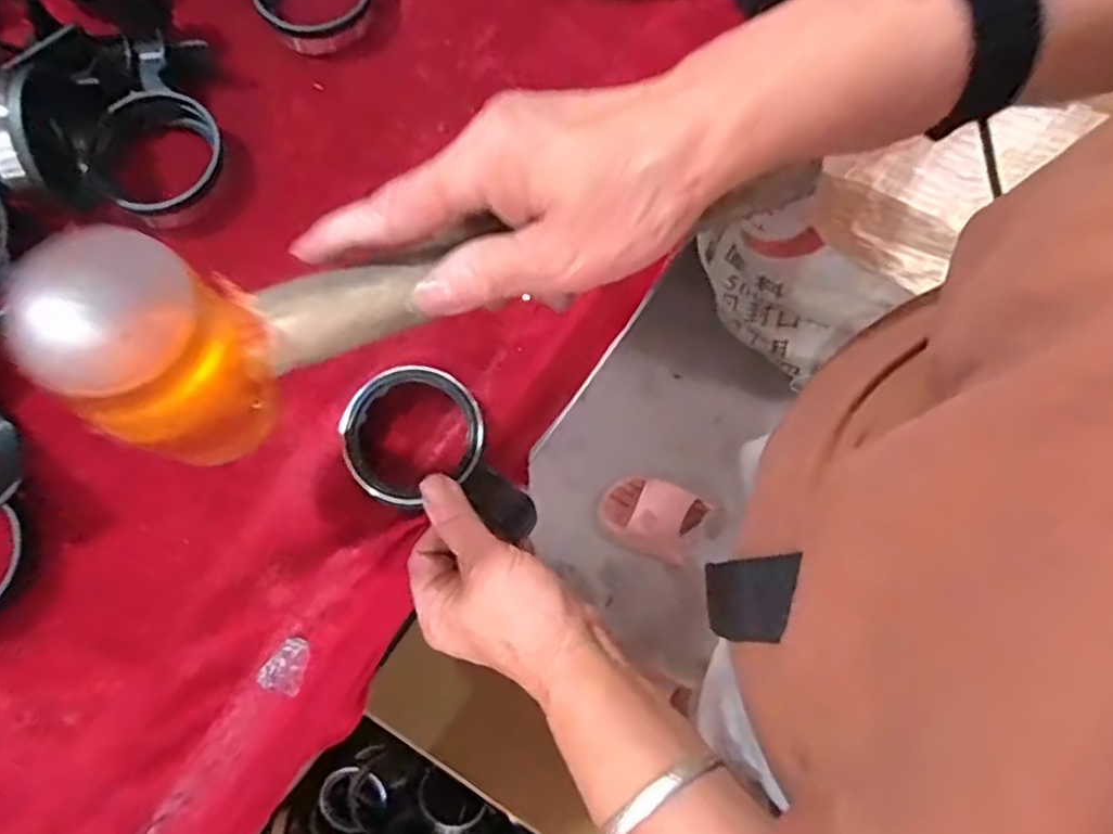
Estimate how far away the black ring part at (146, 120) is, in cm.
41.0
